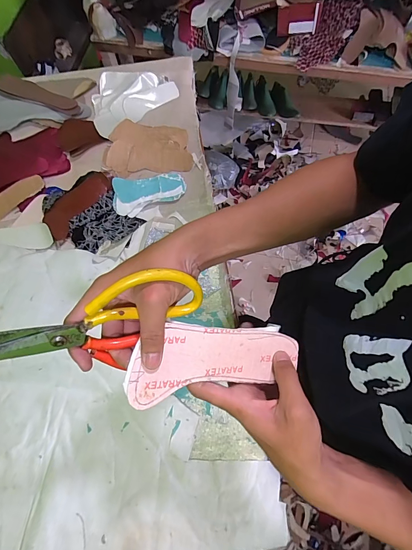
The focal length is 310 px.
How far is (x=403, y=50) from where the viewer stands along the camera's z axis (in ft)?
3.326

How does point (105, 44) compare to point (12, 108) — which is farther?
point (105, 44)

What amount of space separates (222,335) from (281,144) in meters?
1.654

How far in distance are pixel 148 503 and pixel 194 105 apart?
0.945m

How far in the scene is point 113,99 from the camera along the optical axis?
84.7 cm

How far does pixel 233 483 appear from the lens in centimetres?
59.7

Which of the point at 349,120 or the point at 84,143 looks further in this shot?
the point at 349,120

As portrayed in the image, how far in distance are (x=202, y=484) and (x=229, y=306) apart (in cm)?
34.1

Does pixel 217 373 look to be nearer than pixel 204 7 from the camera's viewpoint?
Yes

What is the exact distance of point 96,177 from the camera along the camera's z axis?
760mm

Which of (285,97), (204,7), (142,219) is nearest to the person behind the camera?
(142,219)

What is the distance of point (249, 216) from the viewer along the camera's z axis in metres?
0.324

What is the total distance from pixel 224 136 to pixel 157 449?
156.5 cm

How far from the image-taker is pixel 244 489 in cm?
59.3

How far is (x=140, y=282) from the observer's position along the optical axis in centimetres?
26.8

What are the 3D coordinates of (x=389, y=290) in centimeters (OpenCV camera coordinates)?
(15.9, 1.3, 26.5)

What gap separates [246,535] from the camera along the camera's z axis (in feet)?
1.861

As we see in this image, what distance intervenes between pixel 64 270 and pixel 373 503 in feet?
2.241

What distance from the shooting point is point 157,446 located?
24.38 inches

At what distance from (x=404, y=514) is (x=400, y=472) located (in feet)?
0.102

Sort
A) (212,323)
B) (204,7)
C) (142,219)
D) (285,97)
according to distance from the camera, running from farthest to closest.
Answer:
1. (285,97)
2. (204,7)
3. (142,219)
4. (212,323)

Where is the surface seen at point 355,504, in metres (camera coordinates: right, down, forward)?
(0.127, 0.195, 0.271)

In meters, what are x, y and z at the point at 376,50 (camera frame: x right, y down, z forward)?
(0.588, -0.774, 1.021)
